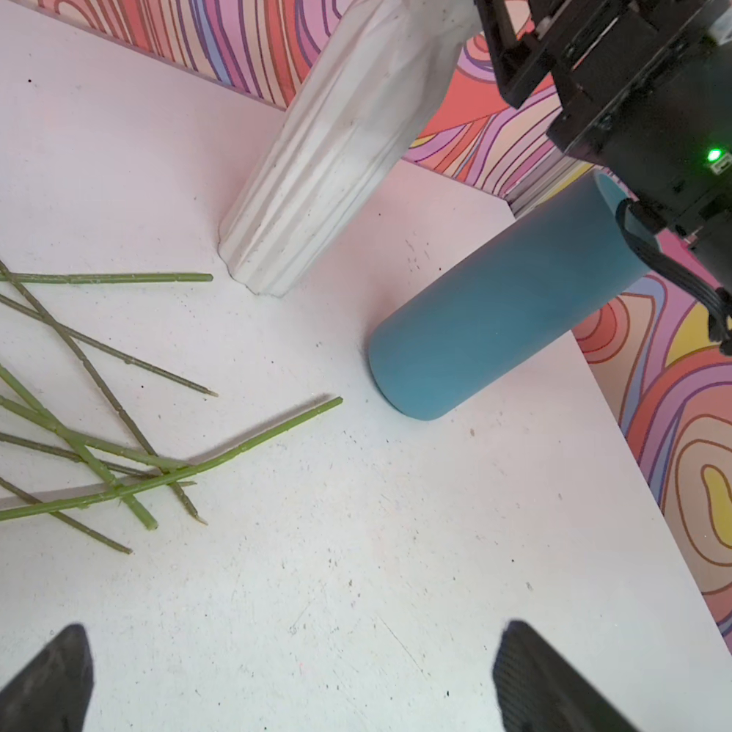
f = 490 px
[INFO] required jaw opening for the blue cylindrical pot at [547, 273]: 8 centimeters.
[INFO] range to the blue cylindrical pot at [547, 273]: 33 centimeters.
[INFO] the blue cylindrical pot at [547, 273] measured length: 21 centimeters.
